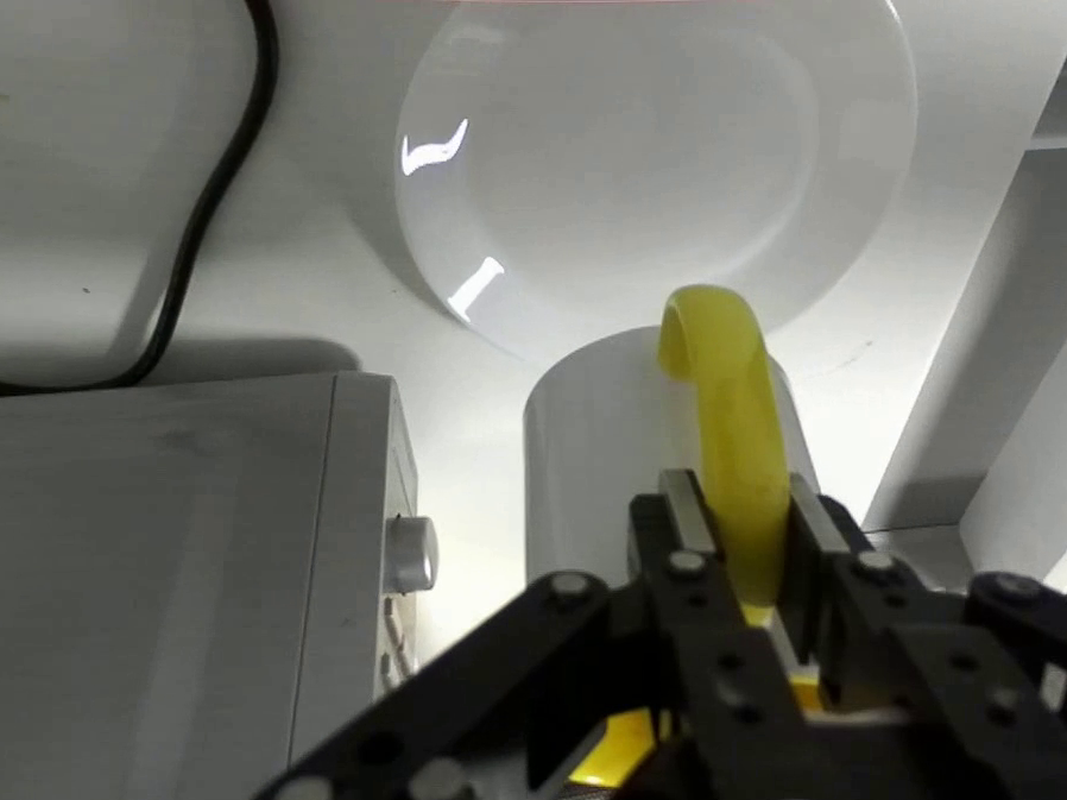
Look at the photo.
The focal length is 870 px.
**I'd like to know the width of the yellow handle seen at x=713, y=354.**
1.5 centimeters

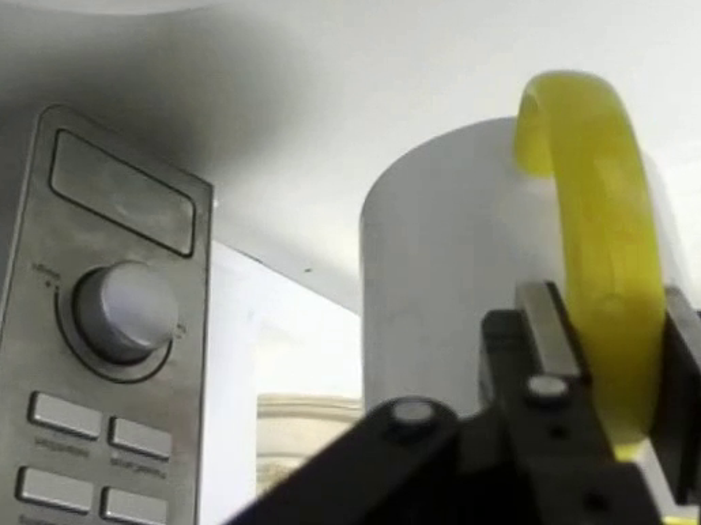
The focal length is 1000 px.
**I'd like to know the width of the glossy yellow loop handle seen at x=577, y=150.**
1.5 centimeters

